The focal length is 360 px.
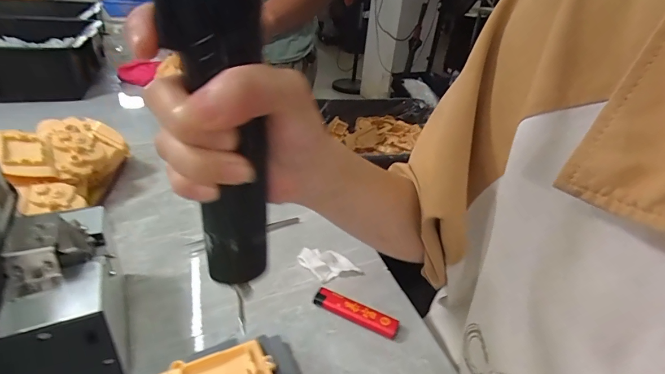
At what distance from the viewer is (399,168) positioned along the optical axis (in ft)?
1.13

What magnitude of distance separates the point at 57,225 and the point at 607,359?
346mm

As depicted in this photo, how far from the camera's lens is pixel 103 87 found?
0.80 metres

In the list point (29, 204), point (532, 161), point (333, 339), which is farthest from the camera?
point (29, 204)

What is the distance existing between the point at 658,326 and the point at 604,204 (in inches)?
2.31

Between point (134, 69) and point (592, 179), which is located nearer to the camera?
point (592, 179)

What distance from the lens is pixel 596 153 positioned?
0.555 ft

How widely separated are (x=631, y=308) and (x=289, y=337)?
0.23 metres

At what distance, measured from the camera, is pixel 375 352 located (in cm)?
30.2

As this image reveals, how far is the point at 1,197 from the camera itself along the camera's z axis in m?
0.26

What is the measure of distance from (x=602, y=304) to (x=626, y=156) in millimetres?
76

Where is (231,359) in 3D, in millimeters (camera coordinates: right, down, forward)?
(-62, 106, 224)

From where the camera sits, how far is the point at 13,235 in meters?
0.24

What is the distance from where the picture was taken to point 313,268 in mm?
371

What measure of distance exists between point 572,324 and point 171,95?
0.763 ft

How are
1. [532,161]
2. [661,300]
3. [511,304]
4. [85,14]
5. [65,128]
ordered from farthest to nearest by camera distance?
1. [85,14]
2. [65,128]
3. [511,304]
4. [532,161]
5. [661,300]

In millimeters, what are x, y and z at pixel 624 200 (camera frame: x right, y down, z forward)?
(129, 6, 161)

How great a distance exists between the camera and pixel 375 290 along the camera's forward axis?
1.203 feet

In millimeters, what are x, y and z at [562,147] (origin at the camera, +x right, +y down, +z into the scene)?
(124, -21, 196)

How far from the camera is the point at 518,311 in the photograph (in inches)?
8.69

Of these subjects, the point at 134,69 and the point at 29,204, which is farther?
the point at 134,69

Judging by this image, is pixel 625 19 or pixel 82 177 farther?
pixel 82 177

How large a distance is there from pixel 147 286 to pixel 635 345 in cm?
36.1
